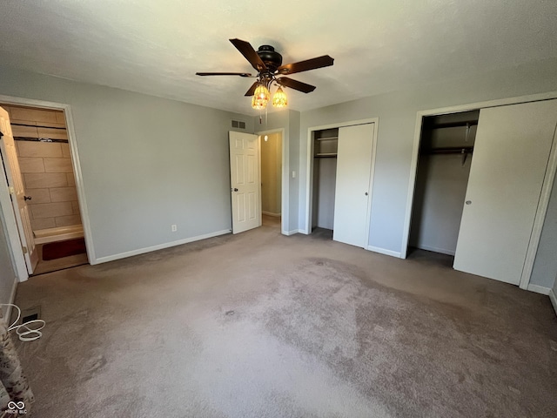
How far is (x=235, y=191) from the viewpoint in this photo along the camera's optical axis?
14.8 feet

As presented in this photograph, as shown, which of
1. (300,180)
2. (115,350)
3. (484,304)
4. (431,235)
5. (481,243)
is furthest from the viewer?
(300,180)

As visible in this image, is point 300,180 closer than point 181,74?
No

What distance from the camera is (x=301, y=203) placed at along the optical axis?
4.59 metres

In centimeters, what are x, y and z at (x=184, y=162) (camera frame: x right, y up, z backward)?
(-160, 79, -383)

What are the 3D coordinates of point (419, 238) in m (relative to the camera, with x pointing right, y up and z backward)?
(2.41, -0.50, -3.82)

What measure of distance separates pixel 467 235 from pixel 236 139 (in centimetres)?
397

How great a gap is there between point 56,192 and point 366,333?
19.4 ft

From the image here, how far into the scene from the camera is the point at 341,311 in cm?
217

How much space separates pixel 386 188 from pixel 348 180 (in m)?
0.65

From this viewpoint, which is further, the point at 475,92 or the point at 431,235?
the point at 431,235

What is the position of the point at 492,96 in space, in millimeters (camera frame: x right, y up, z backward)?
(2408, 1270, -2529)

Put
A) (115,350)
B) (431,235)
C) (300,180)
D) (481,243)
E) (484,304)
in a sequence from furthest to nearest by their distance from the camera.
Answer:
(300,180) → (431,235) → (481,243) → (484,304) → (115,350)

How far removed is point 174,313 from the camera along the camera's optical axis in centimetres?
213

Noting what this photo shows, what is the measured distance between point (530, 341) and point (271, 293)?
2.21m

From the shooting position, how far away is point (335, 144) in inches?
178

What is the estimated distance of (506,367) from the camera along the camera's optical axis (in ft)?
5.13

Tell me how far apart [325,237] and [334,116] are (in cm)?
221

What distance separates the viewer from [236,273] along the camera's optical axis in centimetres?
292

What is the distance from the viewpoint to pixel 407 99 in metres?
3.08

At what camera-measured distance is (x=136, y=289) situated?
99.1 inches

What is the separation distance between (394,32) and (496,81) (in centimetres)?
165

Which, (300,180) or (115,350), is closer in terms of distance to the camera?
(115,350)
